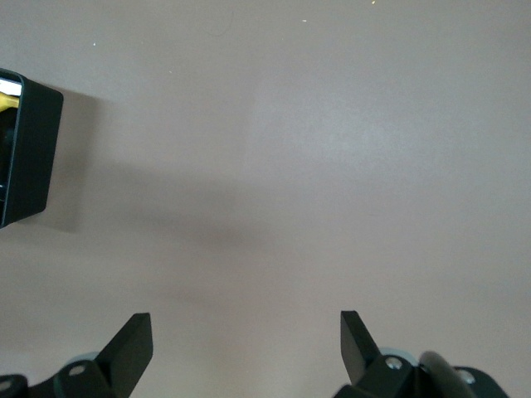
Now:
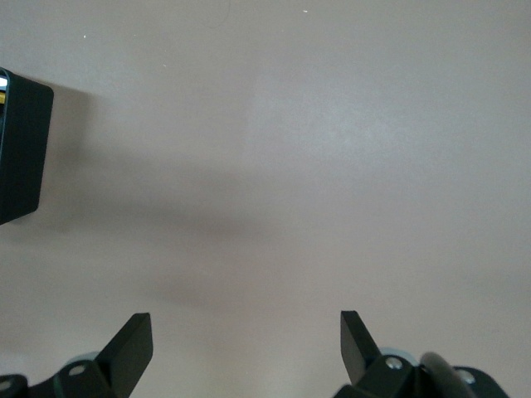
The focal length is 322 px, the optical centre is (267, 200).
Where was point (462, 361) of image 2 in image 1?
[462, 362]
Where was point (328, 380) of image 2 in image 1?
[328, 380]
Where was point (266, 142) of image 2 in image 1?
[267, 145]
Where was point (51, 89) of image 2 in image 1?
[61, 93]
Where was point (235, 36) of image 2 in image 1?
[237, 44]
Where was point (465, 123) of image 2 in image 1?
[458, 127]
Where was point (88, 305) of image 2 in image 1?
[91, 305]
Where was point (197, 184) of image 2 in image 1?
[200, 186]
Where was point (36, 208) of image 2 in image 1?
[43, 209]
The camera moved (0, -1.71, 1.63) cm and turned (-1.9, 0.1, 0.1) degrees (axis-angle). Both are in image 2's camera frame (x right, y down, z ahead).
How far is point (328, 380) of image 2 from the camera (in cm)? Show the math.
Same point in image 1: (328, 380)
Lens distortion: small
Without the rotation = (328, 380) rotated by (1.9, -0.1, -0.1) degrees = (327, 366)
Parallax in y = 366 - 380 = -14 px
Pixels from centre = 366 - 200 = 166 px
Depth = (focal length * move down - pixels from centre * move ahead) / parallax = (322 * (-1.71) - 166 * 1.63) / (-14) = (-550.62 - 270.58) / (-14) = -821.2 / (-14) = 58.7 cm
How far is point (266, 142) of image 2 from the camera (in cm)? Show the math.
Same point in image 1: (267, 145)
Lens distortion: small
Without the rotation = (267, 145) rotated by (1.9, -0.1, -0.1) degrees = (266, 134)
Parallax in y = 134 - 142 = -8 px, too small to triangulate
Depth ~ 53.3 cm
